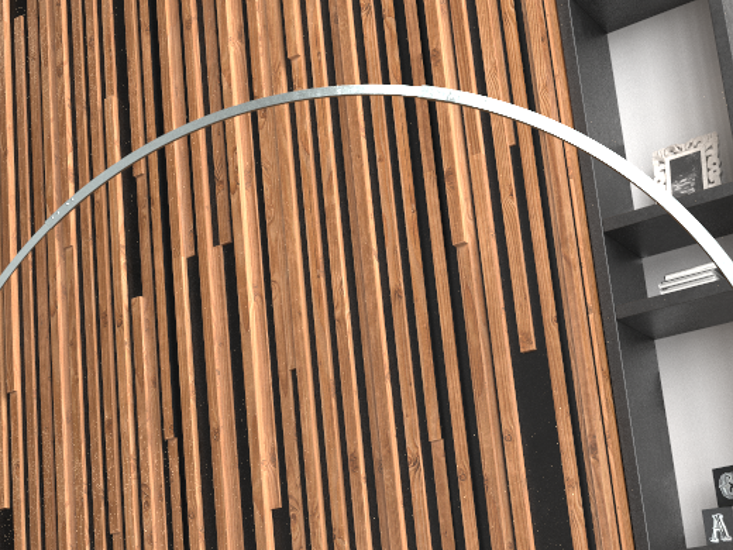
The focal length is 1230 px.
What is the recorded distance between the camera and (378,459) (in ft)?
12.7

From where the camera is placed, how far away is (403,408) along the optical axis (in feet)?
12.7

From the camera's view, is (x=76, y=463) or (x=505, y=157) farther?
(x=76, y=463)

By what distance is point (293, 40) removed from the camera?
14.5 ft

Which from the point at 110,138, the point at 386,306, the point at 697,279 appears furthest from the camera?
the point at 110,138

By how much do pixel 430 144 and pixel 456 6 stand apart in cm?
45

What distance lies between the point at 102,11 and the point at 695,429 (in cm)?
285

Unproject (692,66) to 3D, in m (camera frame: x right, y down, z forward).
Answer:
(1.06, -0.67, 4.17)

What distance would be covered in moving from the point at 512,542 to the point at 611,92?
1589 millimetres

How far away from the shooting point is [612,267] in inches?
150

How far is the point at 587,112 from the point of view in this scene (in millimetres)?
3971

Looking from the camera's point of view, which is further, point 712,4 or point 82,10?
point 82,10

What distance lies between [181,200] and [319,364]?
3.08ft

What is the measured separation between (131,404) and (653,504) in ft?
6.36

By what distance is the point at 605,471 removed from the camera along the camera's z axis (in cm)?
349

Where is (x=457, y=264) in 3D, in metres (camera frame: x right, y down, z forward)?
(0.28, -0.03, 3.90)

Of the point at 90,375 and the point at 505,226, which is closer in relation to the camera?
the point at 505,226

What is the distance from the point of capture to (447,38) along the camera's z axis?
4107 mm

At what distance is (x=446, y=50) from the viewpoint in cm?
410

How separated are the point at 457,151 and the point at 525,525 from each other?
1207mm

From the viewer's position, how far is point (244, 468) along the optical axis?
417 cm

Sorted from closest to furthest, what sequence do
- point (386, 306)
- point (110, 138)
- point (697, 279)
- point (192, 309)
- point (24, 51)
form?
point (697, 279)
point (386, 306)
point (192, 309)
point (110, 138)
point (24, 51)

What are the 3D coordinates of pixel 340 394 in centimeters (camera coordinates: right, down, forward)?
(-9, 39, 403)
